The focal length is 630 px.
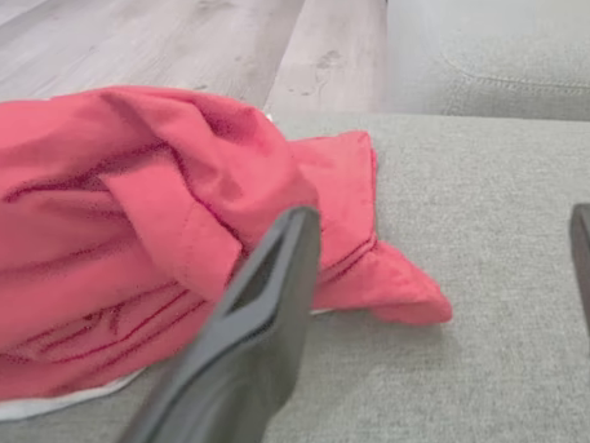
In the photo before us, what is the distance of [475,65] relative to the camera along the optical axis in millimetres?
614

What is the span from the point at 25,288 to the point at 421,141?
243 millimetres

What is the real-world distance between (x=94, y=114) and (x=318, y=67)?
138.1 cm

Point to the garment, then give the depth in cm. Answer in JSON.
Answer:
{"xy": [92, 239], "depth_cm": 20.2}

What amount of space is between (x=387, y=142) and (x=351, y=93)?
1.042 m

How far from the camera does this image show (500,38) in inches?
25.16

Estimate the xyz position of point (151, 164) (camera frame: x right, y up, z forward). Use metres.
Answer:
(-0.043, 0.018, 0.206)

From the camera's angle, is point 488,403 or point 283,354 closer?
point 283,354

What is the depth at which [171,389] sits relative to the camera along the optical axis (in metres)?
0.077

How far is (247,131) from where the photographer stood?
0.774ft

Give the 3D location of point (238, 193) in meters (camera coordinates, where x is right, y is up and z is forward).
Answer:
(-0.017, 0.009, 0.204)

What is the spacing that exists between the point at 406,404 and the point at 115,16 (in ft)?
6.079

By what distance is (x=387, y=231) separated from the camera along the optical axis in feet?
0.948

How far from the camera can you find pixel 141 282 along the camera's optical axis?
20.4cm

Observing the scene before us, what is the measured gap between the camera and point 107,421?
21.7 cm

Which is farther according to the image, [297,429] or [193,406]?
[297,429]

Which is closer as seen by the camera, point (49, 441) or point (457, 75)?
point (49, 441)

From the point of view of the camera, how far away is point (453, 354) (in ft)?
0.731
